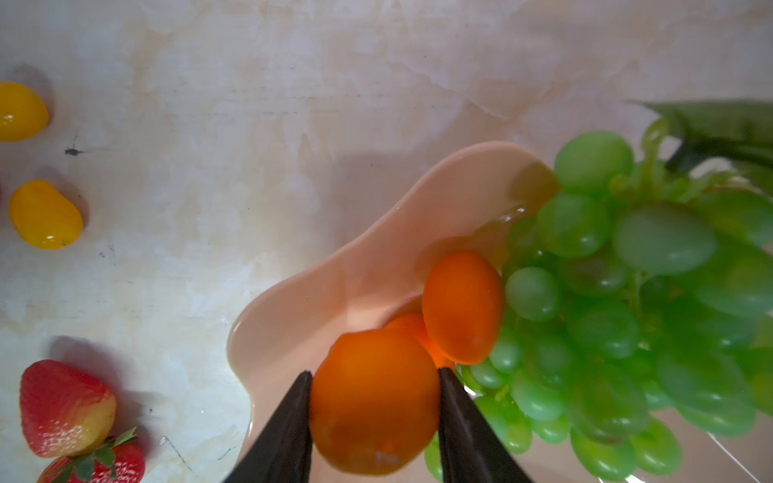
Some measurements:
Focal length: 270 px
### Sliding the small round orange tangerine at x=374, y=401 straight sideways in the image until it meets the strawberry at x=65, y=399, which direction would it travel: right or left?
left

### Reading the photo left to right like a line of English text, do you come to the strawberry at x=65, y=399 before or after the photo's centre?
before

